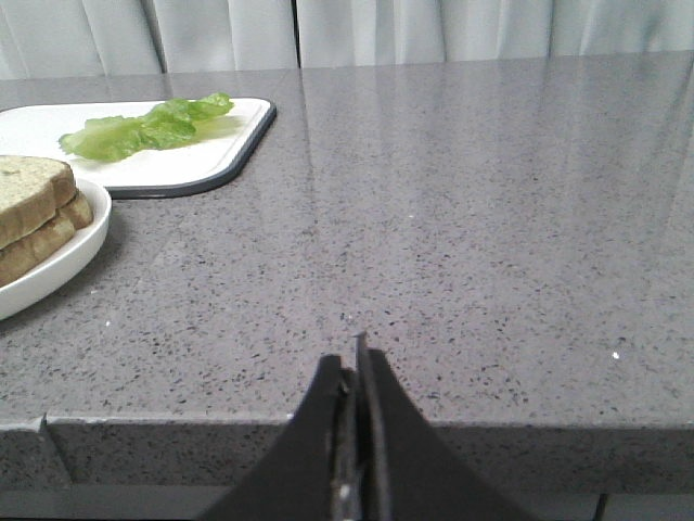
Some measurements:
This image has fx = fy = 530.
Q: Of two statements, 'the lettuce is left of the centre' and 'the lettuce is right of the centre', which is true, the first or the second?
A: The first
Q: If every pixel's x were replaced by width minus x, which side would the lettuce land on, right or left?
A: Right
